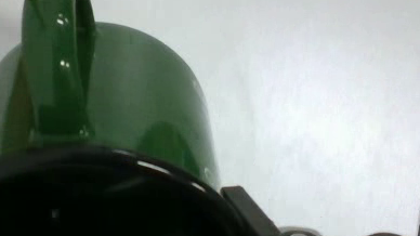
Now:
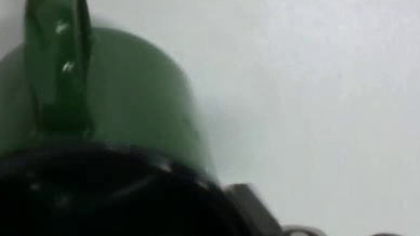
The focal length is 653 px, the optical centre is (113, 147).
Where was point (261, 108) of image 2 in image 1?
[237, 104]
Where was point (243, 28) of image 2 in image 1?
[225, 40]
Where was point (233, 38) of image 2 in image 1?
[217, 47]
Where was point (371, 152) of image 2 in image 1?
[322, 145]
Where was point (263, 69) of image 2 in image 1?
[239, 73]
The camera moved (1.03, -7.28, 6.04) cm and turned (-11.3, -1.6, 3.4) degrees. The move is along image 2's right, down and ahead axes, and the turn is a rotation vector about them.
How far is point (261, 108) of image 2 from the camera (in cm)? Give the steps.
Same point in image 1: (237, 104)
Lens distortion: small
Corrected for the turn = (237, 104) rotated by (11.3, 1.6, -3.4) degrees = (254, -38)
Shift in y = -38 - 108 = -146 px
Pixels from centre = -38 - 147 = -185 px
Depth = (focal length · move down - pixels from centre · move ahead) / shift = (653 · (-7.28) - (-185) · 6.04) / (-146) = (-4753.84 - (-1117.4)) / (-146) = -3636.44 / (-146) = 24.9 cm
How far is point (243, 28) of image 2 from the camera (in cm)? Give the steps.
Same point in image 1: (225, 40)
Lens distortion: small
Corrected for the turn = (225, 40) rotated by (11.3, 1.6, -3.4) degrees = (240, -107)
Shift in y = -107 - 28 = -135 px
Pixels from centre = -107 - 147 = -254 px
Depth = (focal length · move down - pixels from centre · move ahead) / shift = (653 · (-7.28) - (-254) · 6.04) / (-135) = (-4753.84 - (-1534.16)) / (-135) = -3219.68 / (-135) = 23.8 cm
